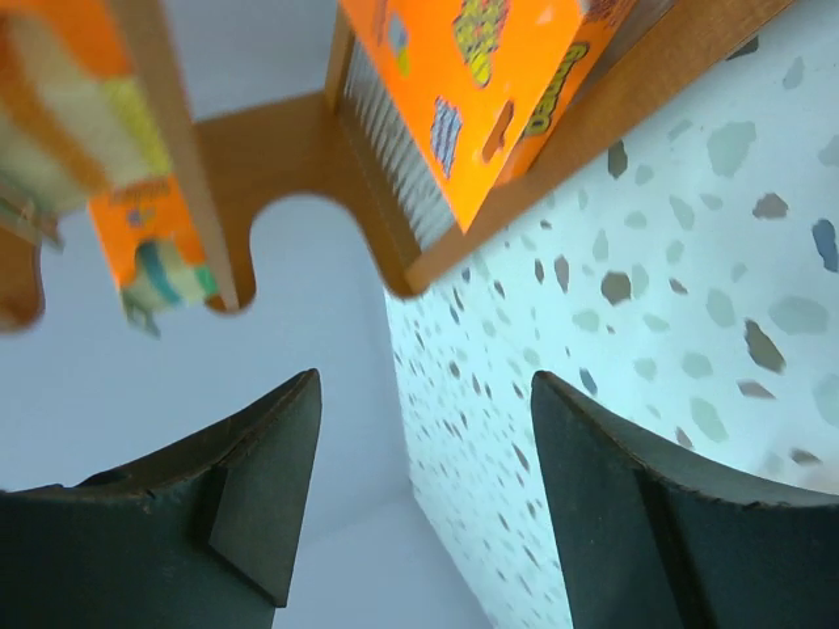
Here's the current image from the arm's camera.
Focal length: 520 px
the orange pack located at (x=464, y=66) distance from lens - 16 centimeters
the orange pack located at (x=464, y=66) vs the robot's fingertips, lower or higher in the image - higher
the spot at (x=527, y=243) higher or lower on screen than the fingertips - higher
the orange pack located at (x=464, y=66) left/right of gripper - right
